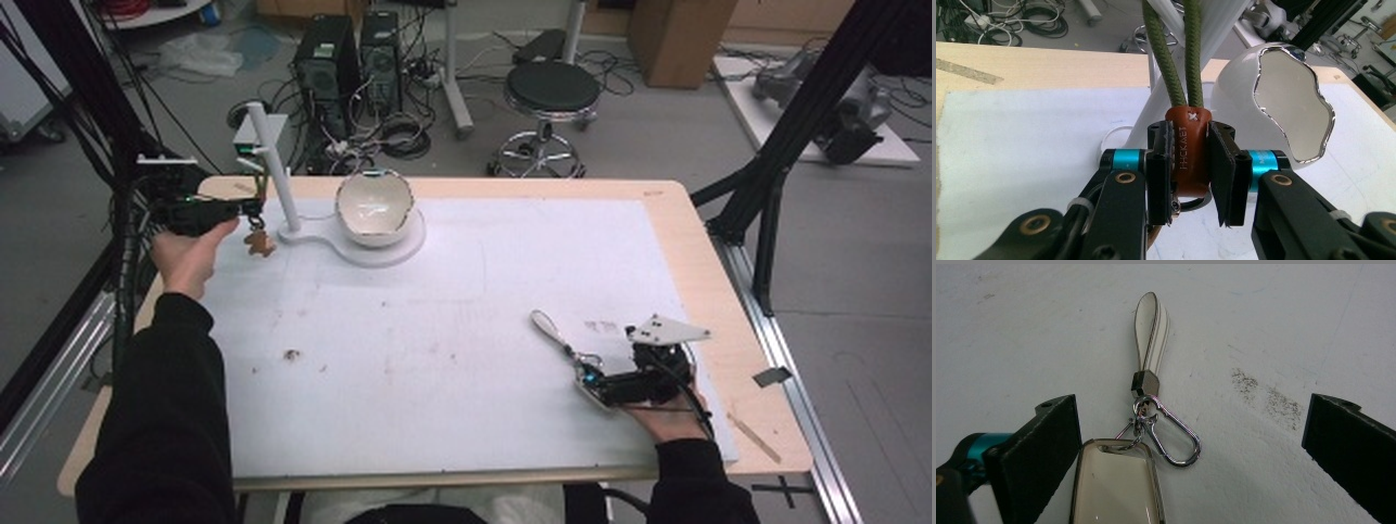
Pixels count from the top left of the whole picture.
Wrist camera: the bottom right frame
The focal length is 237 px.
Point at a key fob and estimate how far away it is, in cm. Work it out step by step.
Location: (1117, 486)
Edge pixels: (1075, 481), (1157, 481)
Span in the image = 1157 − 1075 = 82 px
Real span ≈ 3.8 cm
Distance from the camera = focal length × real span ÷ span in the image = 237 × 3.8 ÷ 82 = 11.0 cm
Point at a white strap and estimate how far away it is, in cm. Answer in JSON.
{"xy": [1151, 329], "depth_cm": 16.3}
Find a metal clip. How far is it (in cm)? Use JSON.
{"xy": [1175, 437], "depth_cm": 13.6}
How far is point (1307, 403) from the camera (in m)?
0.154
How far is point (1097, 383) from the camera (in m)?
0.154
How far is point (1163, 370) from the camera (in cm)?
16.4
